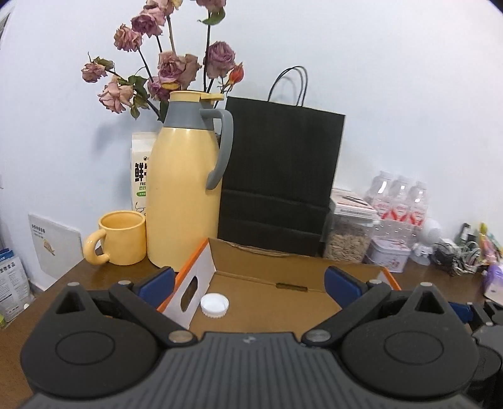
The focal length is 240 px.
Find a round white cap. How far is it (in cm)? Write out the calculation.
Position in the image: (213, 303)
Edges: (200, 305), (229, 305)
Span in the image = 229 - 200 = 29 px
Real span ~ 4.1 cm
Depth = focal length * real span / span in the image = 240 * 4.1 / 29 = 33.9 cm
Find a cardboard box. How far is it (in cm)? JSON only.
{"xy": [275, 291], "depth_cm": 39.3}
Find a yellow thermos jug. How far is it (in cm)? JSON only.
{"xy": [187, 165], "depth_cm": 35.3}
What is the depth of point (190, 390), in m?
0.039
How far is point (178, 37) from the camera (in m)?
0.505
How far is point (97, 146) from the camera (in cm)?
62.9
